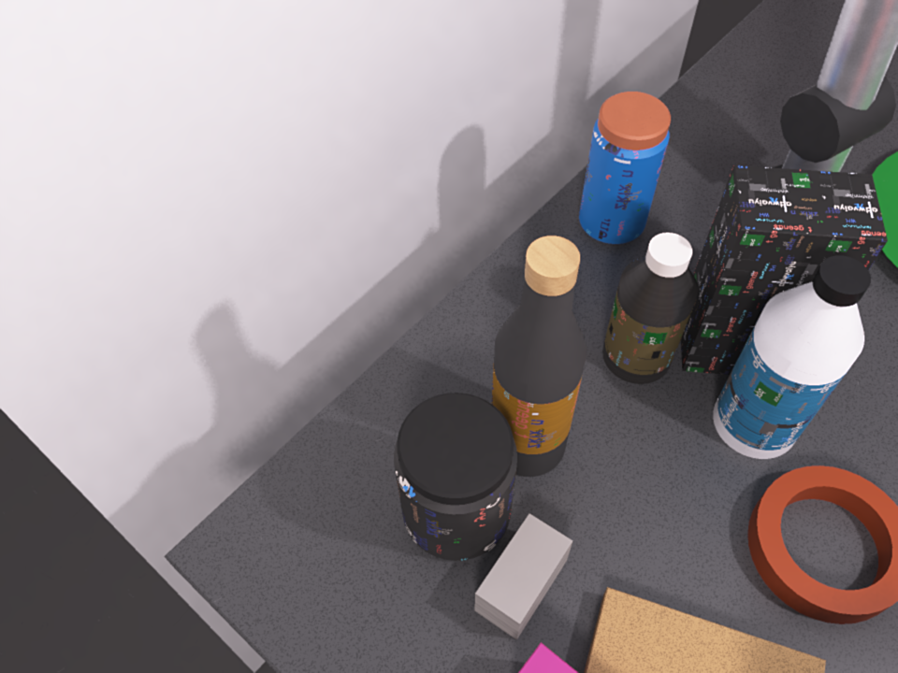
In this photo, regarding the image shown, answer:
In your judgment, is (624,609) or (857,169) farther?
(857,169)

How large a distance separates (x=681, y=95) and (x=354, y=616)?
621 millimetres

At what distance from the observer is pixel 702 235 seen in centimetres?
77.4

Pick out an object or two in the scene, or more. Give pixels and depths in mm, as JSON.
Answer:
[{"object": "bottle", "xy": [651, 311], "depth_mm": 607}]

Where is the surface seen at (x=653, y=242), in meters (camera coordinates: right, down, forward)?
(0.145, -0.067, 0.591)

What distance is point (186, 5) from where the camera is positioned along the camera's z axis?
0.536m

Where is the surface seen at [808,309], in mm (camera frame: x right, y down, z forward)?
(227, -17, 527)

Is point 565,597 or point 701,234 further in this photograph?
point 701,234

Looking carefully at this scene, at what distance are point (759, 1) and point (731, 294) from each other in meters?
1.998

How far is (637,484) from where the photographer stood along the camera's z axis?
638 millimetres

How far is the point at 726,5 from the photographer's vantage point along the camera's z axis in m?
2.269

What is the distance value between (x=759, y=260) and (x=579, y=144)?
630 millimetres

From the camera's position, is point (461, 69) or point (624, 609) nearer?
point (624, 609)

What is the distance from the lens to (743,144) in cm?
83.9

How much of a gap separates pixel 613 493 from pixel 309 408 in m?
0.448

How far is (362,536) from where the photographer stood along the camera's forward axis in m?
0.619

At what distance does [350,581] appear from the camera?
0.600m

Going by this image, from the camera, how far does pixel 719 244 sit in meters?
0.599
